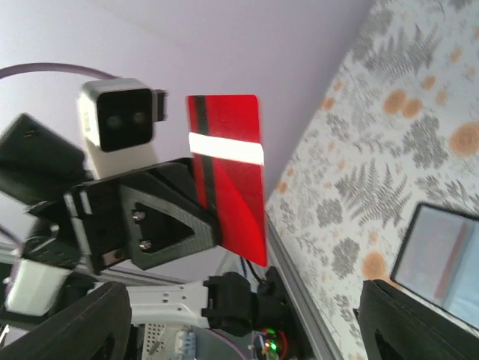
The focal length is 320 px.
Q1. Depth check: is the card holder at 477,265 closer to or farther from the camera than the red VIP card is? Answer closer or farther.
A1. Farther

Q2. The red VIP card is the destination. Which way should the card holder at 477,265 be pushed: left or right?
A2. Left

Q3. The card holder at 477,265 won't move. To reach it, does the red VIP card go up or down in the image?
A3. Down

